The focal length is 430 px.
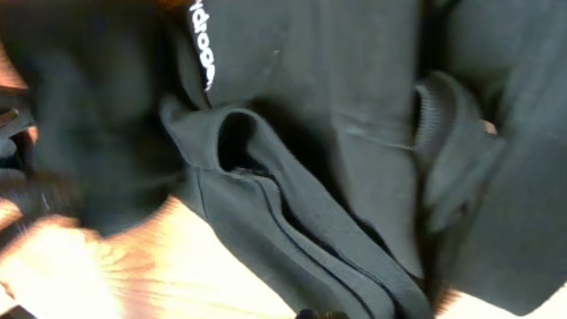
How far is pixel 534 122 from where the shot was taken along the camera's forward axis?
154 mm

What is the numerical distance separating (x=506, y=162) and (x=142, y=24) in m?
0.205

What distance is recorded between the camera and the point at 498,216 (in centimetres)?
17.5

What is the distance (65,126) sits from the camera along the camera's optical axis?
241 mm

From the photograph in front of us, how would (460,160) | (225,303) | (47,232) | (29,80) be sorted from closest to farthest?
1. (460,160)
2. (29,80)
3. (225,303)
4. (47,232)

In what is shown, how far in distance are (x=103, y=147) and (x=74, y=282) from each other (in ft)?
1.495

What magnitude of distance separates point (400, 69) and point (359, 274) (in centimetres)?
9.0

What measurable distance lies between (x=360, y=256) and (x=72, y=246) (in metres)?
0.504

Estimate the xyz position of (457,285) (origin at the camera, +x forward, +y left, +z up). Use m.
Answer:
(0.194, -0.083, -0.060)

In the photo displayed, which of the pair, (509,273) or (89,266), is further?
(89,266)

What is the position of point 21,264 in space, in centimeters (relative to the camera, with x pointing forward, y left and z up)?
(78.0, 45.4, -18.4)

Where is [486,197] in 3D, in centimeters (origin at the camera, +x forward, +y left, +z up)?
(17.5, -8.7, -1.6)

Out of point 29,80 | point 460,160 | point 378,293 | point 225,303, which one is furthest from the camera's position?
point 225,303

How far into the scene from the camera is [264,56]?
0.212 meters

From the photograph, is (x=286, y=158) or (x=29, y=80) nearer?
(x=286, y=158)

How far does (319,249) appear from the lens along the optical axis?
18.8 centimetres

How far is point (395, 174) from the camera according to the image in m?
0.143

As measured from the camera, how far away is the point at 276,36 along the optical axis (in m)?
0.206

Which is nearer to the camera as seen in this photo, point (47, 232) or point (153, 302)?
point (153, 302)

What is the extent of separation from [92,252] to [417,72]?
50.2 cm

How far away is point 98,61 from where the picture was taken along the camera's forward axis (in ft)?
0.793

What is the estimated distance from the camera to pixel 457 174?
0.489 feet

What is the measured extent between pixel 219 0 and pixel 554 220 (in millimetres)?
191
